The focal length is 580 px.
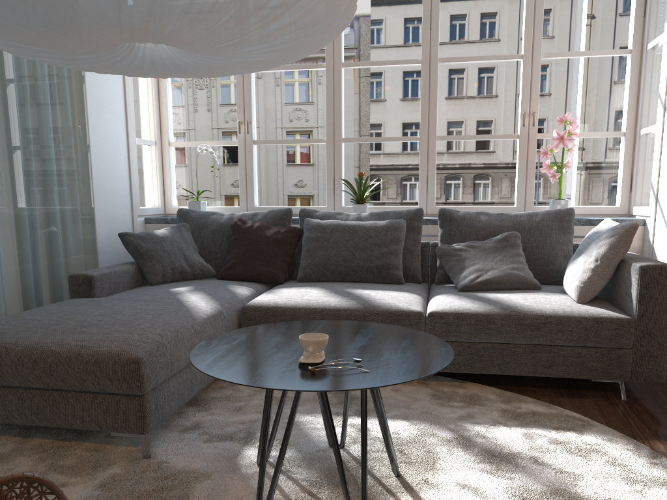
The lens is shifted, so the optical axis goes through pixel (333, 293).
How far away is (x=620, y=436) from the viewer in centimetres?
230

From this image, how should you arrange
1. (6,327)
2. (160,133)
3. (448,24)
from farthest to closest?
(448,24) → (160,133) → (6,327)

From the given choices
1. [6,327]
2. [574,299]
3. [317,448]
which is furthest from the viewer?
[574,299]

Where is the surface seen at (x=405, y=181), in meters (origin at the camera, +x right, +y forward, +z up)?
(7.30, 58.40, 11.36)

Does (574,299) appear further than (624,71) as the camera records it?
No

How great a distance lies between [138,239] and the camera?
11.7 feet

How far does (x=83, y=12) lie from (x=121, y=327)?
1204 mm

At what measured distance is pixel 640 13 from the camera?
3.76m

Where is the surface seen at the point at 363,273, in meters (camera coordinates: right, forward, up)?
(0.18, 3.48, 0.12)

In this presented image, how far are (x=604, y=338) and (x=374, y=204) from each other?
5797cm

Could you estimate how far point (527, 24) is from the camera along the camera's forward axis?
3897mm

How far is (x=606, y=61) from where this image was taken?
47.3 m

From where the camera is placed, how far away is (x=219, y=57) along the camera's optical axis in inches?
80.4

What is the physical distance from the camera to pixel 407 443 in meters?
2.24

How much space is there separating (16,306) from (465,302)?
234cm

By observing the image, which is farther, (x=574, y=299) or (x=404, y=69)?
(x=404, y=69)

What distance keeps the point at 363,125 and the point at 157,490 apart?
193 ft

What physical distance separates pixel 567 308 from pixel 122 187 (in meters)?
2.98

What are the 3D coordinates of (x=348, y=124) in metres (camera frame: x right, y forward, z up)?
(1.55, 58.46, 17.12)

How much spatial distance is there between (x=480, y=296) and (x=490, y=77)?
56.3 metres

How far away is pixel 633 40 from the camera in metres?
3.80

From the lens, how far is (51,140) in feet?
10.7
